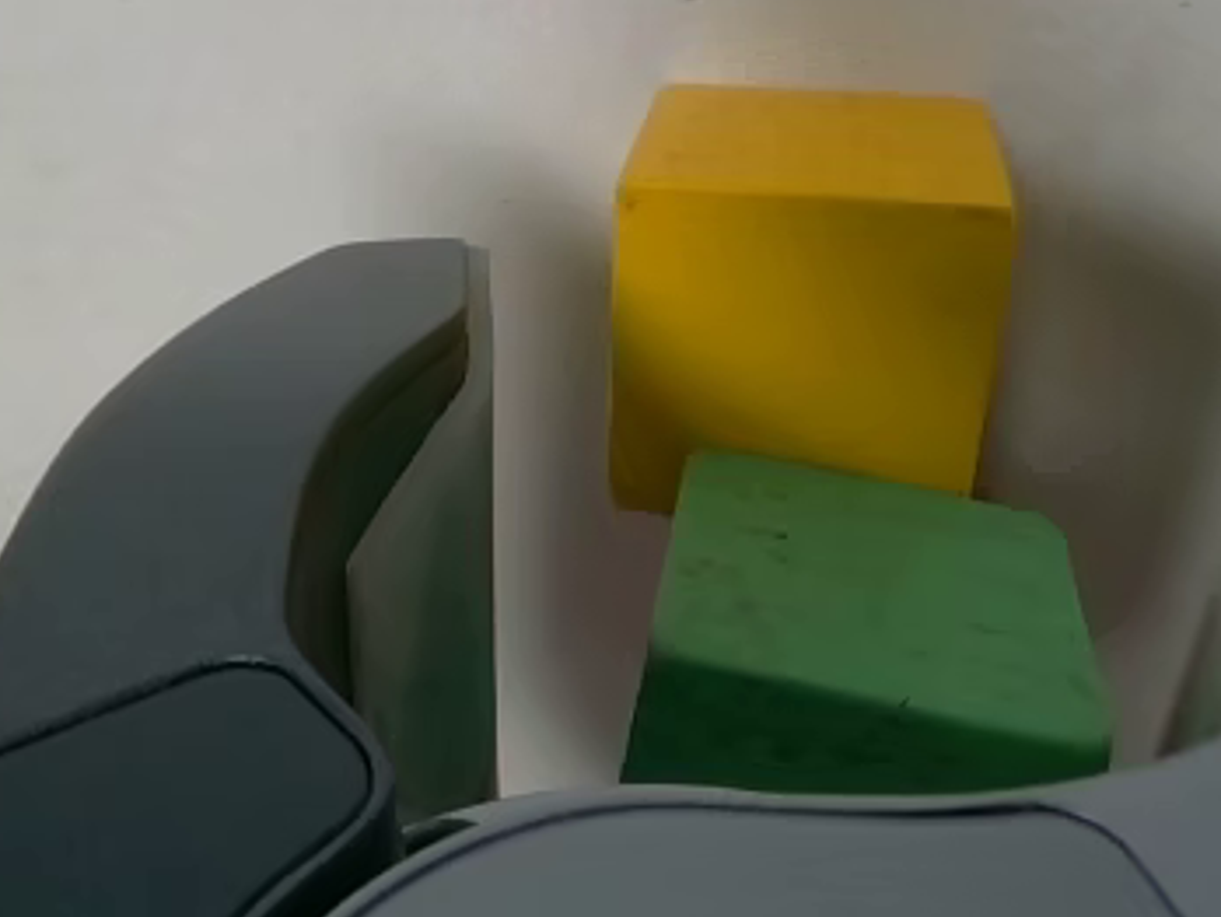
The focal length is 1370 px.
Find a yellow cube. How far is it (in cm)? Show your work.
Position in the image: (813, 243)
Edge pixels: (613, 297), (1001, 305)
Size in pixels = √((1001 - 613)² + (305 - 297)²) = 388 px
True size ≈ 3.9 cm
Depth = focal length · true size / size in pixels = 1370 · 3.9 / 388 = 13.8 cm
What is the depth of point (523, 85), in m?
0.18
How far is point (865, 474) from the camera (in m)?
0.14
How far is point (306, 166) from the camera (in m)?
0.19
